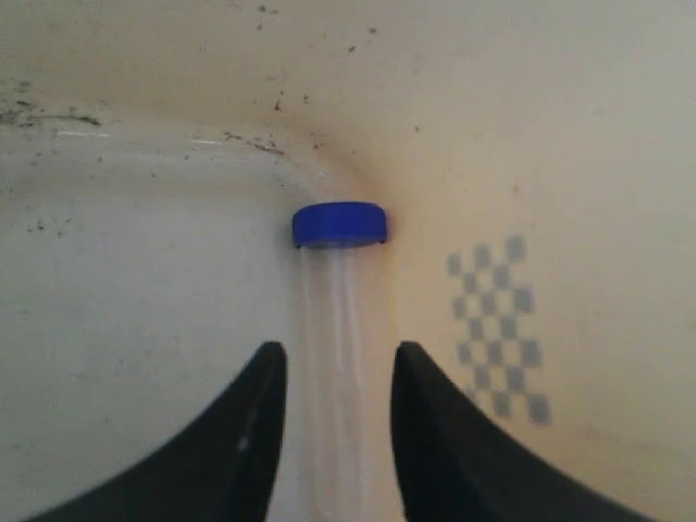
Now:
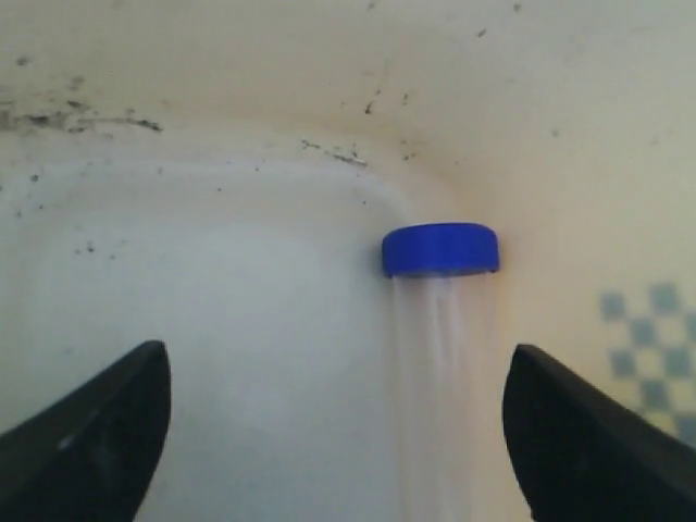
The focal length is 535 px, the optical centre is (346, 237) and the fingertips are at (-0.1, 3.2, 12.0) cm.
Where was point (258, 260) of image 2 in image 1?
[188, 236]
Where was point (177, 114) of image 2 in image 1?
[114, 111]
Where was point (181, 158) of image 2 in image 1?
[119, 149]
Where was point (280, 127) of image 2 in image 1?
[204, 122]
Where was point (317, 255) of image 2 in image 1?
[238, 230]
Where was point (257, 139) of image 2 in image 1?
[186, 132]
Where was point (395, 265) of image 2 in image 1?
[300, 238]
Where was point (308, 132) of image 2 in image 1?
[230, 125]
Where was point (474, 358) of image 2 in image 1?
[365, 315]
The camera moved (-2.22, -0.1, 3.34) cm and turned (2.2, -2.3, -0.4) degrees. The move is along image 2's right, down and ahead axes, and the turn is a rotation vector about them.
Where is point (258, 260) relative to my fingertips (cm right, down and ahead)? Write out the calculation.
Match in image 1: (188, 236)
Lens distortion: small
With the camera's turn undone = (188, 236) rotated by (-2.2, 2.3, 0.4) degrees = (211, 255)
Shift in x = 211 - 258 = -47 px
Pixels from centre = 211 - 346 = -135 px
Depth = (focal length * move right - pixels from centre * move ahead) / shift = (535 * (-2.22) - (-135) * 3.34) / (-47) = (-1187.7 - (-450.9)) / (-47) = -736.8 / (-47) = 15.7 cm
Right of the camera = (x - centre x) * depth / focal length = (258 - 346) * 15.7 / 535 = -2.6 cm
Down from the camera = (y - centre y) * depth / focal length = (260 - 237) * 15.7 / 535 = 0.7 cm
From the fingertips = (right, down, depth) - fingertips = (-2.6, 0.7, 15.7) - (-0.1, 3.2, 12.0) = (-2.5, -2.5, 3.7) cm
Between the fingers? no
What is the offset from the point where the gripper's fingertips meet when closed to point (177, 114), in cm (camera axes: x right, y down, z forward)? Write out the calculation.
Match in image 1: (114, 111)
Lens distortion: small
With the camera's turn undone = (114, 111) rotated by (-2.2, 2.3, 0.4) degrees = (142, 133)
Shift in x = 142 - 177 = -35 px
Pixels from centre = 142 - 346 = -204 px
Depth = (focal length * move right - pixels from centre * move ahead) / shift = (535 * (-2.22) - (-204) * 3.34) / (-35) = (-1187.7 - (-681.36)) / (-35) = -506.34 / (-35) = 14.5 cm
Right of the camera = (x - centre x) * depth / focal length = (177 - 346) * 14.5 / 535 = -4.6 cm
Down from the camera = (y - centre y) * depth / focal length = (114 - 237) * 14.5 / 535 = -3.3 cm
From the fingertips = (right, down, depth) - fingertips = (-4.6, -3.3, 14.5) - (-0.1, 3.2, 12.0) = (-4.5, -6.5, 2.5) cm
Between the fingers? no
